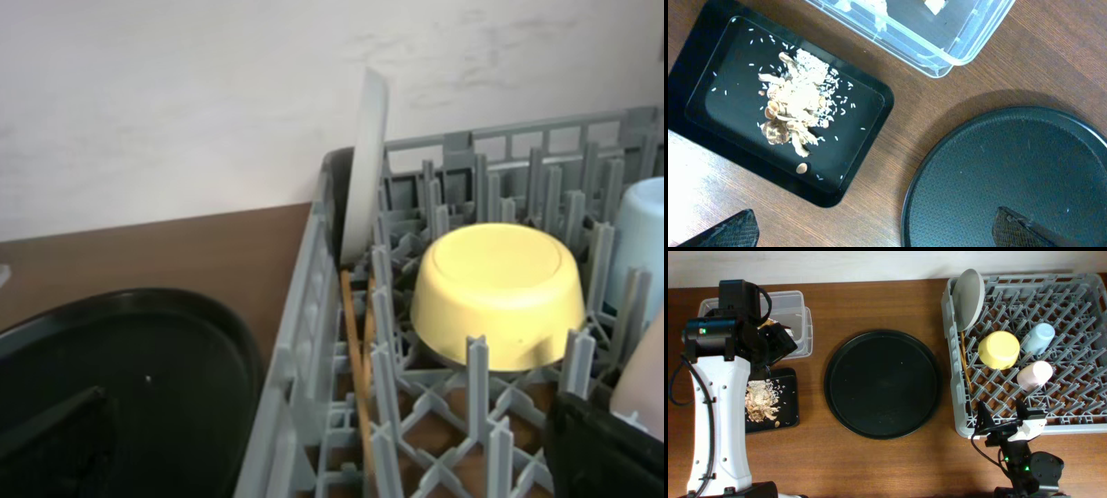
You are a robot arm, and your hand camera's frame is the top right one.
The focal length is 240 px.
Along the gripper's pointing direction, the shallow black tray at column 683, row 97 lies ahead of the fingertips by 26.0 centimetres.
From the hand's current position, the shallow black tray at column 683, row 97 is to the left.
